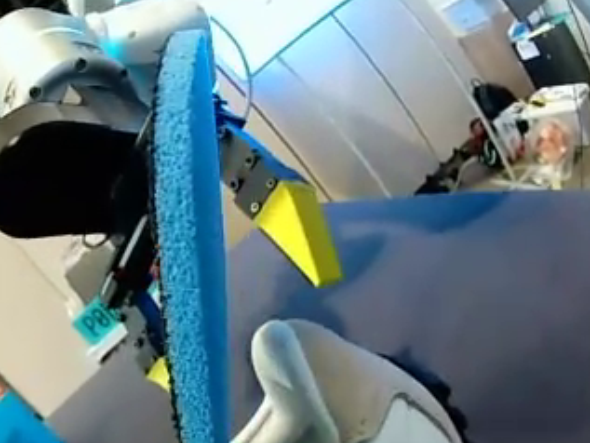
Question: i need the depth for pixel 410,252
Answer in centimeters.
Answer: around 36 cm

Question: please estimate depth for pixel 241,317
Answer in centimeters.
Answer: around 50 cm

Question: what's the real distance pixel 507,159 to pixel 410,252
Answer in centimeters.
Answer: around 210 cm

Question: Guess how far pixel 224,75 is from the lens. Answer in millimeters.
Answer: around 1982 mm

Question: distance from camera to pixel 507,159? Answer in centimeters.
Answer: around 207 cm

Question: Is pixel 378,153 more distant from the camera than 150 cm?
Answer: yes

